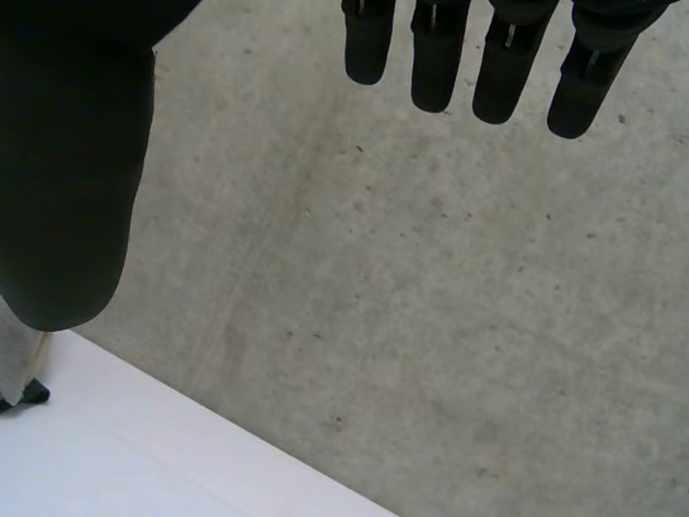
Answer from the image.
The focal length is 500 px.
**Question:** From the camera, how far is the spot at x=427, y=265? Reply in plain English.
**Answer:** From where the picture was taken, the spot at x=427, y=265 is about 667 millimeters away.

**Question:** Where along the depth axis is the spot at x=441, y=170, counting from the camera? Reply in plain English.
**Answer:** The distance between the lens and the spot at x=441, y=170 is 667 millimeters.

**Question:** How far does the spot at x=407, y=41 lie from the point of view of this shot? Reply in plain English.
**Answer:** The distance between the lens and the spot at x=407, y=41 is 680 millimeters.

**Question:** distance the spot at x=359, y=360 and the spot at x=650, y=289
Reply in plain English.
**Answer:** The segment joining the spot at x=359, y=360 and the spot at x=650, y=289 has a length of 382 millimeters.

**Question:** Find the distance between the spot at x=359, y=360 and the camera. Reply in plain English.
**Answer:** From the viewpoint of this photo, the spot at x=359, y=360 is 681 millimeters away.

